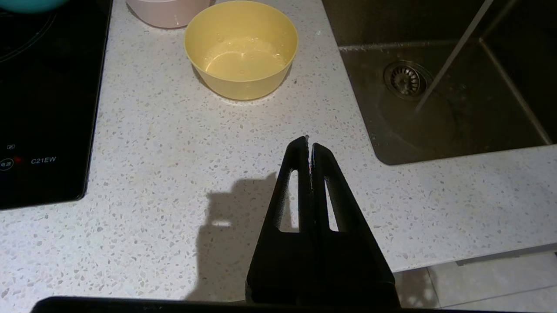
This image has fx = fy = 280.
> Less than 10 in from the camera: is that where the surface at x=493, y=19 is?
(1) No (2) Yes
(1)
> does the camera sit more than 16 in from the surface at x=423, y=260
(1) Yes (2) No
(2)
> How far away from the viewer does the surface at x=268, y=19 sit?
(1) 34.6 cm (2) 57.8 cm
(1)
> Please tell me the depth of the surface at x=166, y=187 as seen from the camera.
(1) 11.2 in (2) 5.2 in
(1)
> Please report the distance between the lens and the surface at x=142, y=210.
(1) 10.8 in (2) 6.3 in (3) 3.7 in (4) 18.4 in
(1)
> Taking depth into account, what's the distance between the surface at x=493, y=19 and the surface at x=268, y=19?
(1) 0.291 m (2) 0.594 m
(2)
